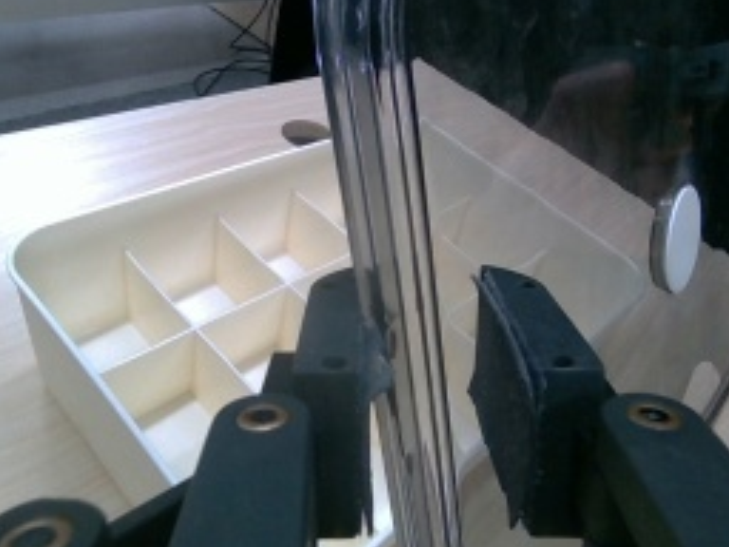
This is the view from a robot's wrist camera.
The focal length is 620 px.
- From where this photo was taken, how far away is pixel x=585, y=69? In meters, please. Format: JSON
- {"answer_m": 0.183}
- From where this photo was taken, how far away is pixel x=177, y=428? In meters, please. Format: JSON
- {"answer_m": 0.302}
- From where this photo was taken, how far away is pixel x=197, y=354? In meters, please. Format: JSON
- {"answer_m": 0.295}
